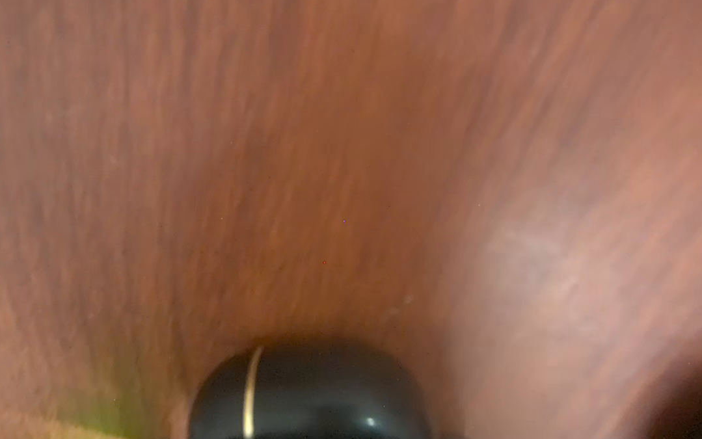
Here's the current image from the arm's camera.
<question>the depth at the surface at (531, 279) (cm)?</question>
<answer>7.9</answer>
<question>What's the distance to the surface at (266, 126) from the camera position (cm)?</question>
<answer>6.6</answer>
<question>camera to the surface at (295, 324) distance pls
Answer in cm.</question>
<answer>8.3</answer>
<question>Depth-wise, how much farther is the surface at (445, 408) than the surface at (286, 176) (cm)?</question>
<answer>2.4</answer>
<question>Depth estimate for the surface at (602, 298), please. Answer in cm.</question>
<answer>8.1</answer>
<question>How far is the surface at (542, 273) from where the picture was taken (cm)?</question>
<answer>7.8</answer>
